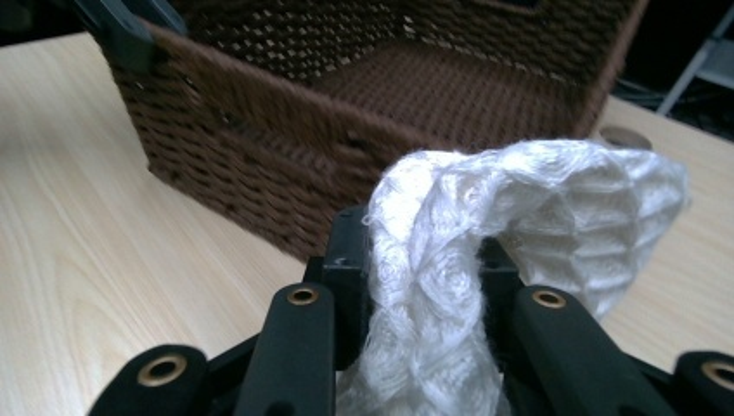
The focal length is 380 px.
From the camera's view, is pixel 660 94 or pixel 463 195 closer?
pixel 463 195

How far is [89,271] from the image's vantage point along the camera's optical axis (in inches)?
8.89

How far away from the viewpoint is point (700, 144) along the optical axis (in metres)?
0.382

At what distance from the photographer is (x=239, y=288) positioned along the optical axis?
8.83 inches

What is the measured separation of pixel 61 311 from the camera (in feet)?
0.677

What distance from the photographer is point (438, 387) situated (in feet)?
0.227

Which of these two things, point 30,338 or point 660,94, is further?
point 660,94

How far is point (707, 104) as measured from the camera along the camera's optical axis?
5.802 ft

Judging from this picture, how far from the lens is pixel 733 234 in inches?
11.36

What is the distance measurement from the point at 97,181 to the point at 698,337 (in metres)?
0.416

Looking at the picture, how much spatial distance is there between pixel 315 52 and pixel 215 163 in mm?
210

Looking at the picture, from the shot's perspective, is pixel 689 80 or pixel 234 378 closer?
pixel 234 378

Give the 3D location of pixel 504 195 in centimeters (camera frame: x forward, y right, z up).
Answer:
(7.8, 2.9, 0.3)

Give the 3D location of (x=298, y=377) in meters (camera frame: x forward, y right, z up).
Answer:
(0.051, -0.009, -0.023)

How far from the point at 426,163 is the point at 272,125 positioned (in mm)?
107

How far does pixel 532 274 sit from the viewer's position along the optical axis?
0.097 metres

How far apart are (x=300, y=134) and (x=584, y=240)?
0.398 ft

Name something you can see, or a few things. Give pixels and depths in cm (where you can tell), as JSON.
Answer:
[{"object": "basket", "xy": [364, 104]}, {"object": "cloth", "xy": [442, 262], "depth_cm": 7.5}, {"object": "small round disc", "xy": [625, 136], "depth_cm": 38.3}]
